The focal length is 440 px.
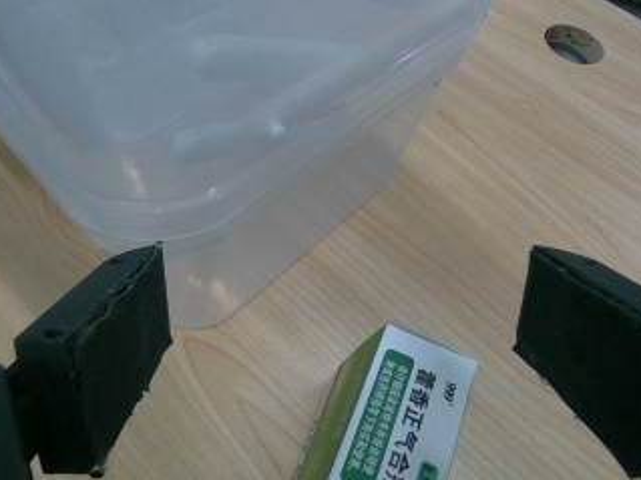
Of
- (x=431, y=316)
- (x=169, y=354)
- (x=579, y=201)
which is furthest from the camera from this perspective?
(x=579, y=201)

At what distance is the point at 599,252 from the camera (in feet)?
0.86

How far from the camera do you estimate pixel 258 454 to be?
0.609 feet

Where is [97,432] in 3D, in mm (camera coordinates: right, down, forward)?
(-34, 30, 66)

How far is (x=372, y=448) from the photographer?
10.8 cm

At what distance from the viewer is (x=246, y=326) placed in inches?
8.37

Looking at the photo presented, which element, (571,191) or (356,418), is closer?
(356,418)

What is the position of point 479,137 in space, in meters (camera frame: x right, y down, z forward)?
(0.106, -0.069, 0.297)

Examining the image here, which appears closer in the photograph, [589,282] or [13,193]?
[589,282]

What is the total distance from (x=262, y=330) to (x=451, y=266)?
110mm

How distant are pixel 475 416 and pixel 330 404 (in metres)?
0.09

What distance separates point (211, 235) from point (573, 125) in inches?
11.40

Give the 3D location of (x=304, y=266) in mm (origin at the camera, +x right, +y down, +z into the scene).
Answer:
(-9, 14, 233)

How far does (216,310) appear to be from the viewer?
0.665 ft

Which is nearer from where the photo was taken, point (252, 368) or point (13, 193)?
point (252, 368)

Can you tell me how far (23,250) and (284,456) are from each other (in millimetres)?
164

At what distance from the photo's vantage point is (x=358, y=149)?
0.20 m

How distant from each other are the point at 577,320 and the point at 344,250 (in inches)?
6.41

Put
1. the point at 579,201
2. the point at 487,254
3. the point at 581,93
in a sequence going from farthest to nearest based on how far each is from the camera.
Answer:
the point at 581,93 > the point at 579,201 > the point at 487,254

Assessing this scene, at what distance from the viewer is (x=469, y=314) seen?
0.23m

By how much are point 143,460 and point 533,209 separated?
25.0 cm

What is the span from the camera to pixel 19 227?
0.725 ft

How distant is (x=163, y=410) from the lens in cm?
18.9
